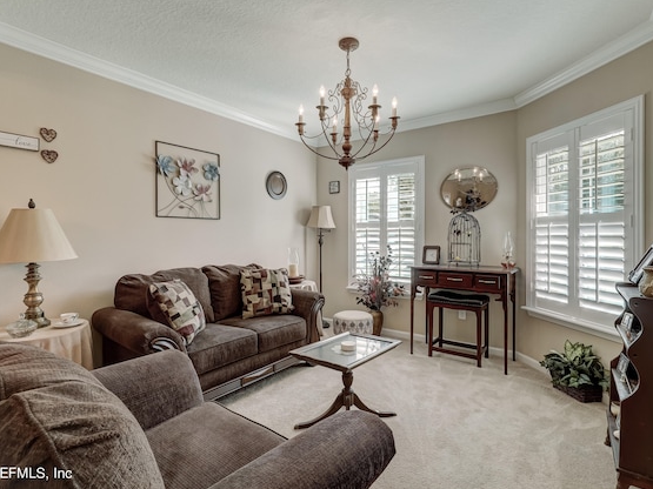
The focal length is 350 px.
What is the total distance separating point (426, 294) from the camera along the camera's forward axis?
3890 mm

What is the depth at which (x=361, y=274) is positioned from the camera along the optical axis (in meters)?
4.68

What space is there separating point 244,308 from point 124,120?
1954 mm

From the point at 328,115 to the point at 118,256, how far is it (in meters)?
2.57

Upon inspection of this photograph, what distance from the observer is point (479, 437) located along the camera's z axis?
223 cm

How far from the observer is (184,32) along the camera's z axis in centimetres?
236

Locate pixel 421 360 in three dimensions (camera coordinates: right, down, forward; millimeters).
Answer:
(971, 1184, 3605)

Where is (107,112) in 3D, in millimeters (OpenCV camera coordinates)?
(-1804, -1090, 2851)

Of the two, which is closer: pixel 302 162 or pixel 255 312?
pixel 255 312

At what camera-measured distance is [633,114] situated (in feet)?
8.18

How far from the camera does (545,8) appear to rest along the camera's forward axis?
85.0 inches

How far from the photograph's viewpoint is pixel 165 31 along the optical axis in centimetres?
234

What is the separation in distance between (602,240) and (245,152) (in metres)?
3.48

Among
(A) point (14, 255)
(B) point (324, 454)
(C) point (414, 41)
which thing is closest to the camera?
(B) point (324, 454)

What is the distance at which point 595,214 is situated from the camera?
2.76 meters

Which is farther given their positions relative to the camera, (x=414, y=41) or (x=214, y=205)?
(x=214, y=205)

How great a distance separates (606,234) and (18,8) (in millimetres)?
4245

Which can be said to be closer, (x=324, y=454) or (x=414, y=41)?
(x=324, y=454)

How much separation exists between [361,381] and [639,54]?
3.18 metres

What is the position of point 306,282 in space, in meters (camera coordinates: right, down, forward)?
(-0.24, 0.45, 4.10)

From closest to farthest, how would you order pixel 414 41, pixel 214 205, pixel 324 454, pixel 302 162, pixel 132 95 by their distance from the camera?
pixel 324 454
pixel 414 41
pixel 132 95
pixel 214 205
pixel 302 162

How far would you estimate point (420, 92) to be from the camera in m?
3.42

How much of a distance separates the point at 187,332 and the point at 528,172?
3.36 m
